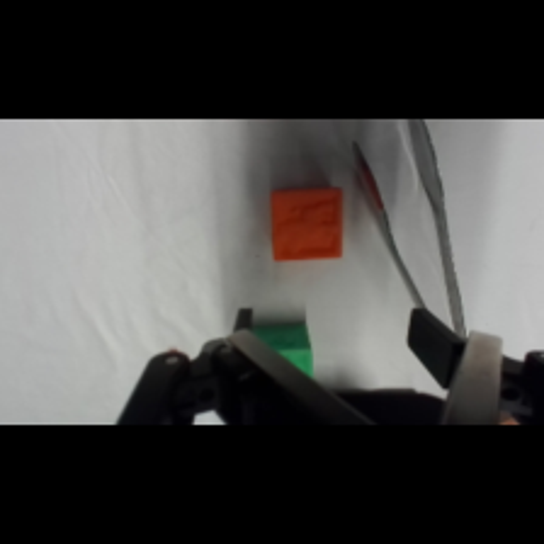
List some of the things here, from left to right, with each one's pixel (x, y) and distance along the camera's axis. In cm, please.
green cube: [290, 341]; 27.3 cm
orange cube: [307, 224]; 23.4 cm
metal tweezers: [423, 149]; 26.0 cm

